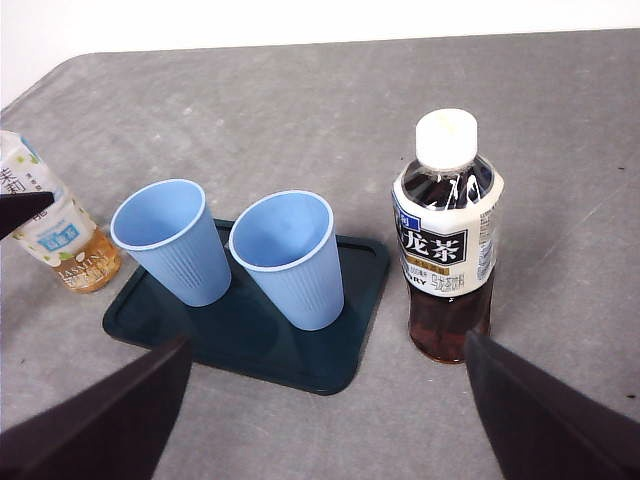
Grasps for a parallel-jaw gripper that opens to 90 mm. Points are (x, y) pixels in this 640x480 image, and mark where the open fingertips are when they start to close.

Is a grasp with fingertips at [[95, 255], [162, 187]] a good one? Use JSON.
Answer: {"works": false, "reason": "slips"}

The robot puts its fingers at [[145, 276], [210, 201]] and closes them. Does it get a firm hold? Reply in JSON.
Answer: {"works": true}

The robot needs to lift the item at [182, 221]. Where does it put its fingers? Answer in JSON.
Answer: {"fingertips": [[126, 261], [216, 206]]}

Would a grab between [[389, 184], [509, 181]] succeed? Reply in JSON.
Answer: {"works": true}

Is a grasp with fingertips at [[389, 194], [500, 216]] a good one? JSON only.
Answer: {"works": false, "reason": "slips"}

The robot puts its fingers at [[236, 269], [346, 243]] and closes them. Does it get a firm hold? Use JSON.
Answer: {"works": true}

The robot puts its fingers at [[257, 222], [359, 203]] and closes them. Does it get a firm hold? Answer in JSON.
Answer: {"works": false, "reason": "slips"}

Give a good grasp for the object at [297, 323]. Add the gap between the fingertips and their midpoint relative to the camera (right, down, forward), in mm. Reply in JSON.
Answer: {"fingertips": [[237, 272], [341, 229]], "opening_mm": 90, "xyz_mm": [-30, 10, 362]}

